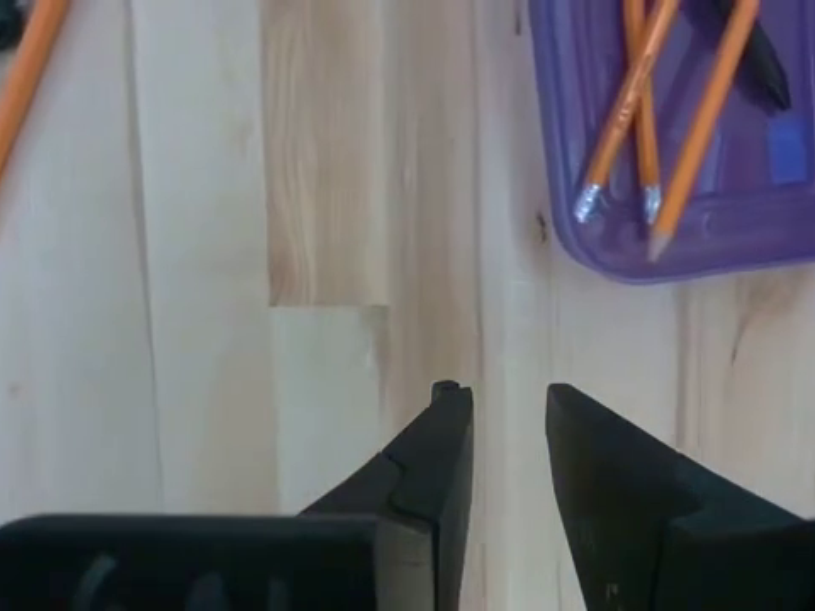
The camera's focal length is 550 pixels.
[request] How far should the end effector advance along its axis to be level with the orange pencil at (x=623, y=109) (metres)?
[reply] 0.114 m forward.
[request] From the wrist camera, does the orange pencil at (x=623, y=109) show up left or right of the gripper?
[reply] I'm going with right.
